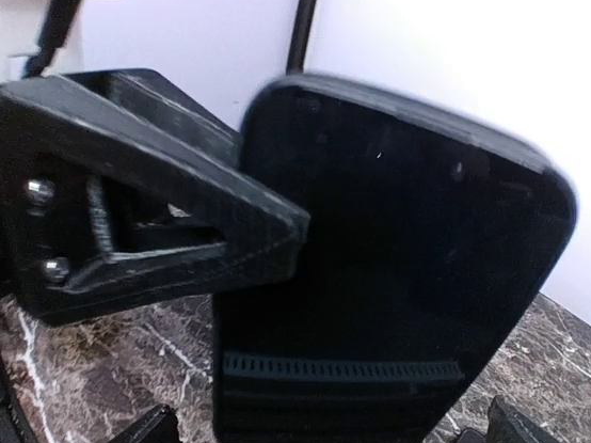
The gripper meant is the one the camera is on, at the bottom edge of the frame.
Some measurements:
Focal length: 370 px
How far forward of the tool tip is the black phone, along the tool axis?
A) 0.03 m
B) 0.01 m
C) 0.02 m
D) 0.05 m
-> B) 0.01 m
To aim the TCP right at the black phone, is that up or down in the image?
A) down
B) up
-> B) up
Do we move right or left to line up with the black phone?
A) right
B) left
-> A) right
